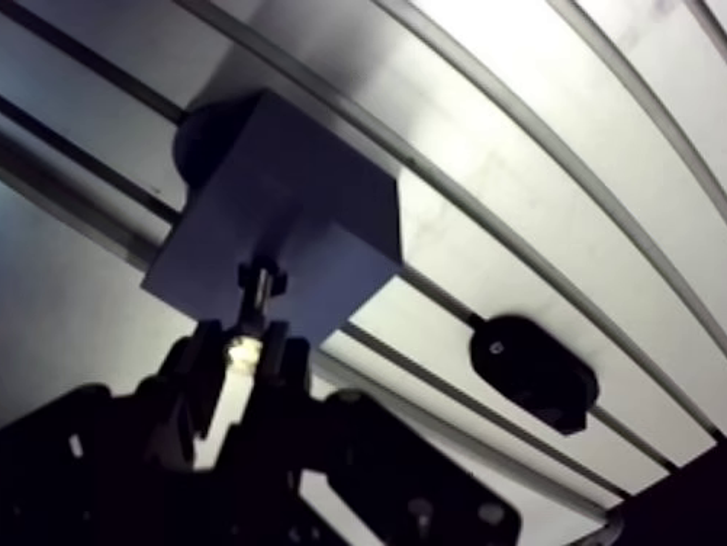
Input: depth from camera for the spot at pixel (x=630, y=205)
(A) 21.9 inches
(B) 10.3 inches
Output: (B) 10.3 inches
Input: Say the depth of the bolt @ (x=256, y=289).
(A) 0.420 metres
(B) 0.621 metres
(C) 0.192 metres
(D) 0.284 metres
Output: (C) 0.192 metres
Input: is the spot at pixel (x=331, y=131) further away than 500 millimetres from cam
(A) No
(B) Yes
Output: (A) No
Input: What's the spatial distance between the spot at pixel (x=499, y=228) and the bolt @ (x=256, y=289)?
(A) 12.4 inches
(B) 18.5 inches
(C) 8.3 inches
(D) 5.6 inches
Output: (D) 5.6 inches
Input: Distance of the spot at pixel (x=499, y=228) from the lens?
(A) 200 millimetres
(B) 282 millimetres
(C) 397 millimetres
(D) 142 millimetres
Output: (B) 282 millimetres
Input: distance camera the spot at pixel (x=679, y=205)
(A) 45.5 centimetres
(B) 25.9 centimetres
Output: (B) 25.9 centimetres
